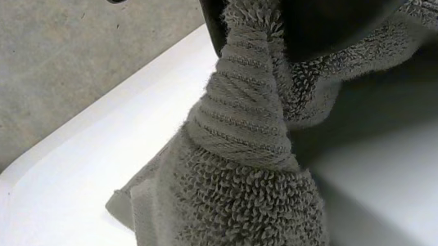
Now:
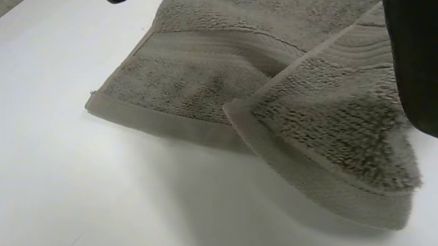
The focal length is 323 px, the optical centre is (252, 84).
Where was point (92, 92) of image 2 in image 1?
[115, 191]
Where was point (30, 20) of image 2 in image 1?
[104, 111]
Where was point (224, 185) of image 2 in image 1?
out of view
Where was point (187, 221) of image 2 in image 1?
out of view
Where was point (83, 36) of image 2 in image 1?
[135, 129]
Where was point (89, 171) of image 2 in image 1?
out of view
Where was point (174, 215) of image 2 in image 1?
out of view
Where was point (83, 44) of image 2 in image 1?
[131, 138]
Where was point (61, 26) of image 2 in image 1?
[122, 118]
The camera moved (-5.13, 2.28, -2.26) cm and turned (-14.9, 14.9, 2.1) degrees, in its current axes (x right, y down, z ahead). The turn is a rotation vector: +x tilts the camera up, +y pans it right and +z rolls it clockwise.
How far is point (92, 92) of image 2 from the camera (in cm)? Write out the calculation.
In image 1: (115, 191)
Lens distortion: small
Corrected for the turn = (115, 191) rotated by (14.9, -14.9, -2.1) degrees = (16, 119)
Shift in x = 16 − 92 = -76 px
Pixels from centre = 16 − 252 = -236 px
Depth = (focal length × move right − pixels from centre × move ahead) / shift = (323 × (-5.13) − (-236) × (-2.26)) / (-76) = (-1656.99 − 533.36) / (-76) = -2190.35 / (-76) = 28.8 cm
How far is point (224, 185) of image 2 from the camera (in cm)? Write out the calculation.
In image 1: out of view, so can't triangulate
Depth ≈ 19.7 cm
